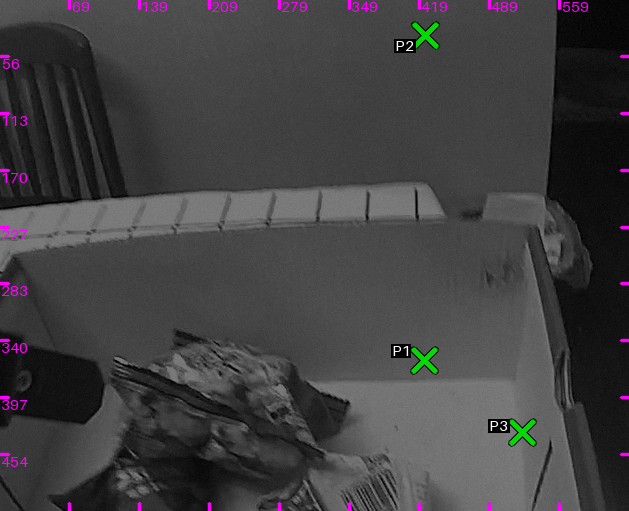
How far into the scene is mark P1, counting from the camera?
approx. 38.2 centimetres
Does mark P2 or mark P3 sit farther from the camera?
mark P2
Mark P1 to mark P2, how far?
approx. 91.3 centimetres
